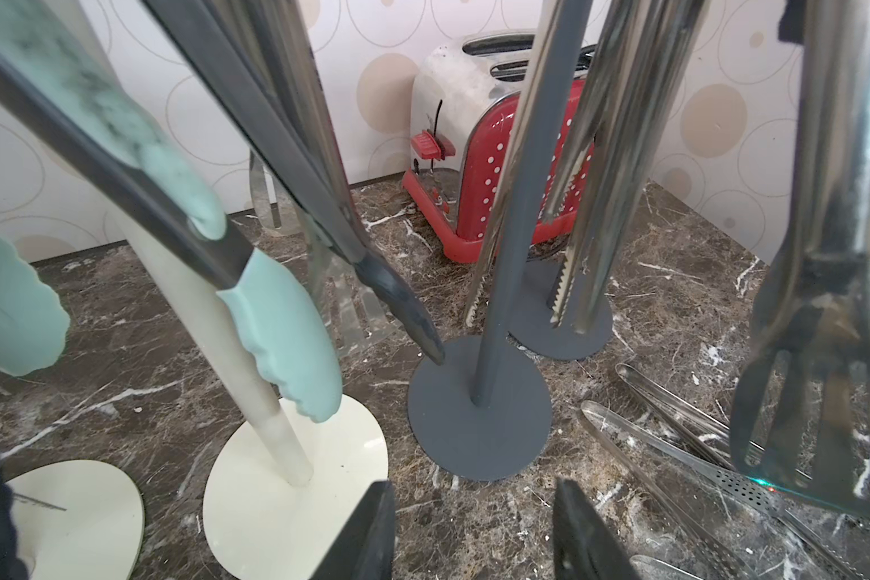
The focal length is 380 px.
Prompt: Vertical misalignment, gripper frame, to the red polka-dot toaster located at (x=467, y=84): how much and which way?
Response: Up 8.6 cm.

Prompt: The gripper needs to line up with the red polka-dot toaster located at (x=467, y=84); what side-to-side move does that take?
Response: Left 0.5 cm.

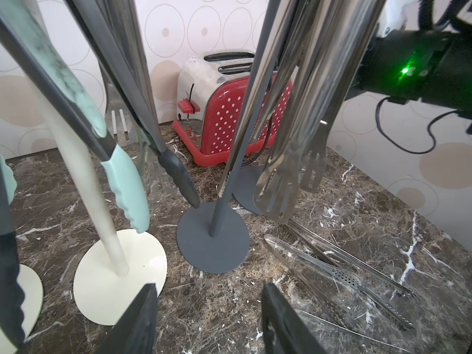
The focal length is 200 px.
Prompt: Vertical misalignment, gripper frame, to the red polka-dot toaster located at (x=214, y=76): how much and which way?
Response: Up 7.9 cm.

Prompt: The gripper needs to line up with the red polka-dot toaster located at (x=214, y=76); what side-to-side move does that take?
Response: Right 1.1 cm.

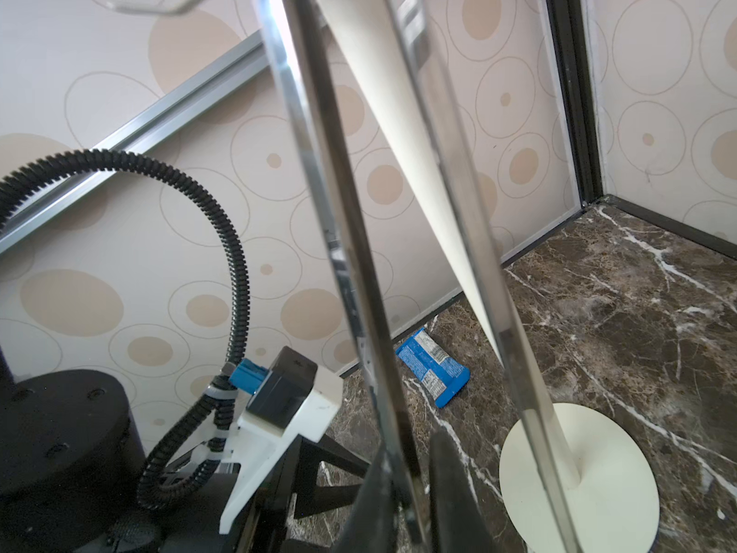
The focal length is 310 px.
Prompt: The gripper needs to line up with the blue packet located at (x=441, y=373); what side-to-side move does that take?
Response: Right 3.7 cm.

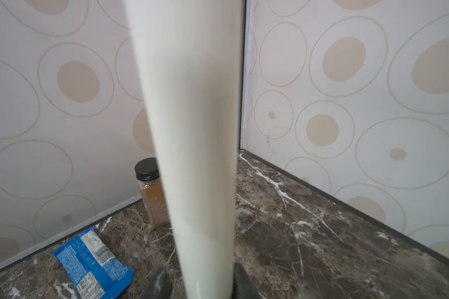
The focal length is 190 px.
Prompt: The gripper needs to line up with the blue packet located at (x=101, y=277); what side-to-side move does that take?
Response: Left 13.2 cm.

